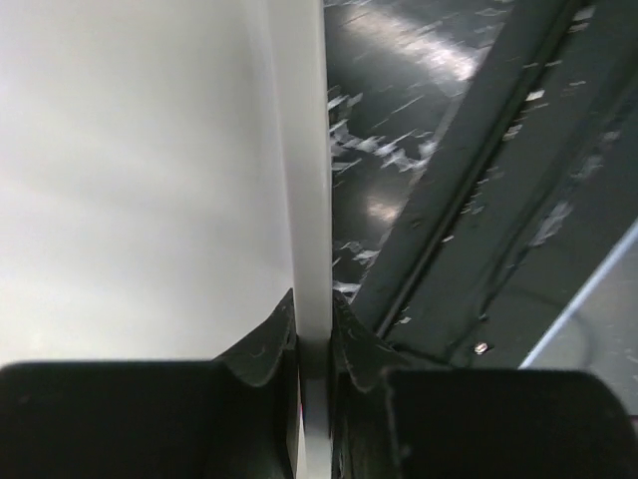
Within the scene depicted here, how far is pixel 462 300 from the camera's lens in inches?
12.68

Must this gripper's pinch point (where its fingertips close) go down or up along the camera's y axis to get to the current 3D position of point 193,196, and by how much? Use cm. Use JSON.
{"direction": "up", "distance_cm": 4.3}

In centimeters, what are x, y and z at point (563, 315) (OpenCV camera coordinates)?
(20.5, 6.1, 32.4)

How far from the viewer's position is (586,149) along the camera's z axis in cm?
26.7

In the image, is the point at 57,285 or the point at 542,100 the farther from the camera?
the point at 542,100

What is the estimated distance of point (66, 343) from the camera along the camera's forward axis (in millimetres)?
243

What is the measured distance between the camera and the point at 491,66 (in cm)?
25.0

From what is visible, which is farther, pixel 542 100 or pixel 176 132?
pixel 542 100

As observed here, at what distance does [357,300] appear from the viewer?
1.076 ft

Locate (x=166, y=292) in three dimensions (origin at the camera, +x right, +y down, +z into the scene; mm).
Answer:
(-90, 29, 227)

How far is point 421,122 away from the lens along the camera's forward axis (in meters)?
0.266

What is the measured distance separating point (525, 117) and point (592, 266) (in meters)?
0.135

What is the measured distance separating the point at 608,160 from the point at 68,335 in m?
0.377

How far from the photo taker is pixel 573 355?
34.3 cm

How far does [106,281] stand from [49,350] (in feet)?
0.249

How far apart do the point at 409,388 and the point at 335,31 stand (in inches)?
9.93

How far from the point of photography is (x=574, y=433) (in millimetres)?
30

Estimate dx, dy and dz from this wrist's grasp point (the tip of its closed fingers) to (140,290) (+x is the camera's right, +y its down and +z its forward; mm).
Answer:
(-103, 8, 75)

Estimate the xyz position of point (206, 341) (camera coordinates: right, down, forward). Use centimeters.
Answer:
(-7.3, 6.4, 25.0)

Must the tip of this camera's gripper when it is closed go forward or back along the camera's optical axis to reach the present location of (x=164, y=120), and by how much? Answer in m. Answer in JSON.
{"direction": "forward", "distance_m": 0.027}

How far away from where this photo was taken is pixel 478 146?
27.1cm

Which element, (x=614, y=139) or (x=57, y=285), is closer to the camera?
(x=57, y=285)

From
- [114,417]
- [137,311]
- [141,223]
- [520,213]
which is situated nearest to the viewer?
[114,417]

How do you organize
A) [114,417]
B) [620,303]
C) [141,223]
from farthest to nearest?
[620,303] > [141,223] > [114,417]

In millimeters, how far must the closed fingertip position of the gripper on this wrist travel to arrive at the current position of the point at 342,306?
31

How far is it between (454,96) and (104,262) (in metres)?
0.240

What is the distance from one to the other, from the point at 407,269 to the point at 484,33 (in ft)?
0.567
